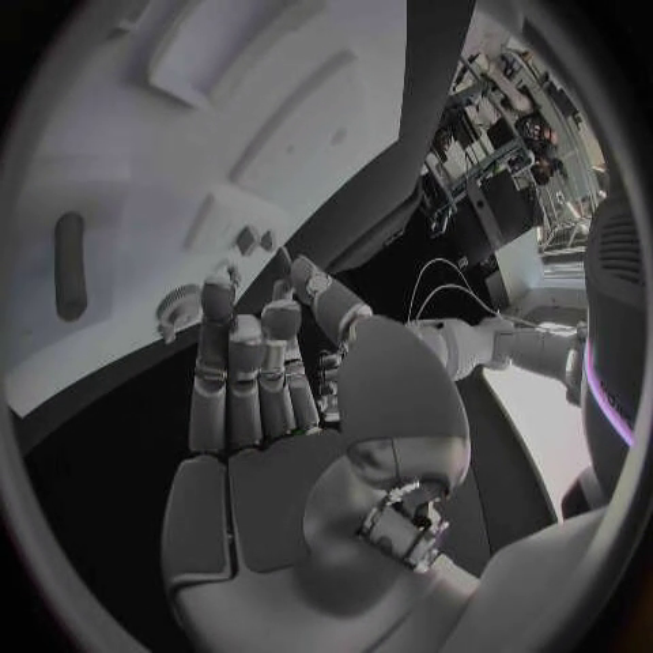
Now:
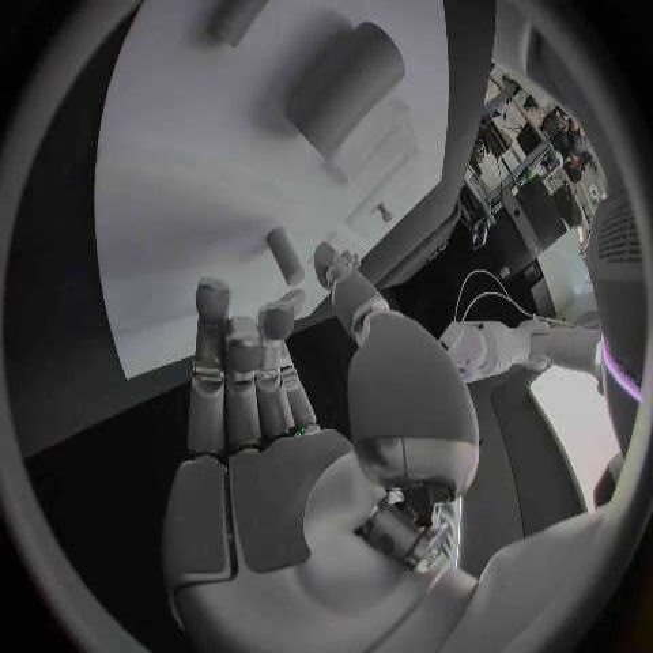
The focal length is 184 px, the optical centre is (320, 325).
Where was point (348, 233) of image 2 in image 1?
[245, 202]
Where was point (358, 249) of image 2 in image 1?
[276, 227]
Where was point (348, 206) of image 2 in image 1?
[221, 153]
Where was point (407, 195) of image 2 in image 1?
[345, 148]
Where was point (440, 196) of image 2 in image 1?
[397, 167]
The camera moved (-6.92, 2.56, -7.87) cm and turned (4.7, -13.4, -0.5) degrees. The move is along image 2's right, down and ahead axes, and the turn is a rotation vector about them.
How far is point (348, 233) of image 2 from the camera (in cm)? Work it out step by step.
In image 1: (245, 202)
Lens distortion: too large to triangulate
Estimated depth ≈ 23.7 cm
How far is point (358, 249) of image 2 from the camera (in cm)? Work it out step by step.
In image 1: (276, 227)
Lens distortion: too large to triangulate
Estimated depth ≈ 30.9 cm
